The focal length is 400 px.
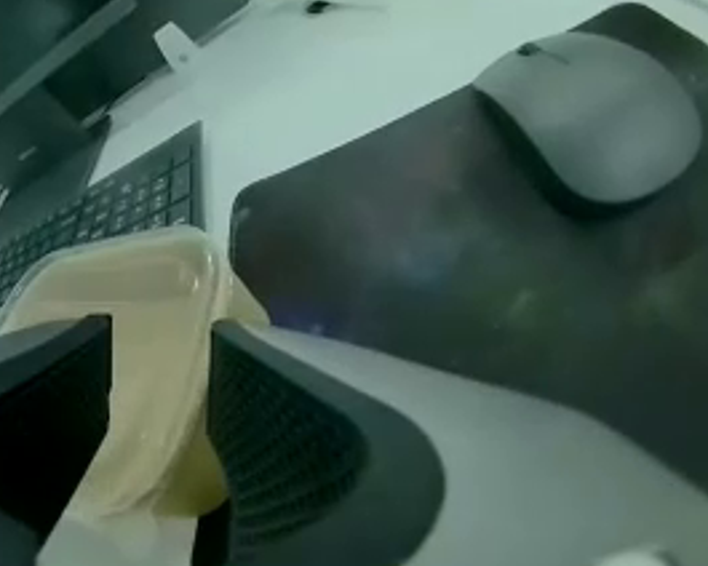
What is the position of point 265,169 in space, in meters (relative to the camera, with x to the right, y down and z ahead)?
(-0.051, -0.068, 0.242)

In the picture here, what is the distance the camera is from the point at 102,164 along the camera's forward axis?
35.0 centimetres

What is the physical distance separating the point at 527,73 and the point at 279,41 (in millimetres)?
255

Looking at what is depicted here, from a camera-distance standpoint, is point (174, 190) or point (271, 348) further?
point (174, 190)

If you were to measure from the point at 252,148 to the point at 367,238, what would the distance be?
12.2 cm

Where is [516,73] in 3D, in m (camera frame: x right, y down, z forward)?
(0.077, -0.083, 0.170)

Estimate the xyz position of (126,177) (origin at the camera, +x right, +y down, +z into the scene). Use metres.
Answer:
(-0.174, -0.076, 0.278)

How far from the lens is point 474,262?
164 millimetres

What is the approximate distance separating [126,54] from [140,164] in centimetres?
23.7

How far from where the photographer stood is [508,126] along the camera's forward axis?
6.63 inches

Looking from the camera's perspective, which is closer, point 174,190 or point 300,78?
point 174,190

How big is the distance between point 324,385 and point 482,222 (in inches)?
4.33

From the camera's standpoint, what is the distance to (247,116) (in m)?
0.285

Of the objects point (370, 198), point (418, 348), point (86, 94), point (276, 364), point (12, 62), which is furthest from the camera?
point (86, 94)

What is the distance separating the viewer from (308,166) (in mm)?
227

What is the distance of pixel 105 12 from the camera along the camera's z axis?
8.84 inches

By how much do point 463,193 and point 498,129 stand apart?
0.121 ft

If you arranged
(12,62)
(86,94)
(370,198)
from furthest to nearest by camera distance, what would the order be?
(86,94) → (12,62) → (370,198)

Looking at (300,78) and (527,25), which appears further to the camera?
(300,78)

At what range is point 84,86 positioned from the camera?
0.397 meters

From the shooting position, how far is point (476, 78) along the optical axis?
19.4cm

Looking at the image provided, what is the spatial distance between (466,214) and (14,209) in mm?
496

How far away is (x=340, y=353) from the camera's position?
0.101 meters
